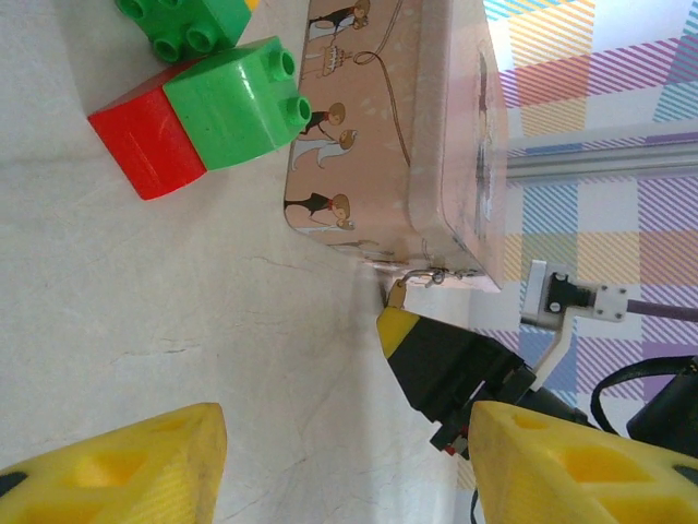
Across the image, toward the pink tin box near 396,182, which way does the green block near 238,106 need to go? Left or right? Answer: right
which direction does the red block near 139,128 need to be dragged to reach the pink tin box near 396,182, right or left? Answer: right
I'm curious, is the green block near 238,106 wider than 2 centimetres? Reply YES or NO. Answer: YES
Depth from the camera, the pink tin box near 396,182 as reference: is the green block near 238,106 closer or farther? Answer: closer
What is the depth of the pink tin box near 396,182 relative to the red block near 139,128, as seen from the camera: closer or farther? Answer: farther
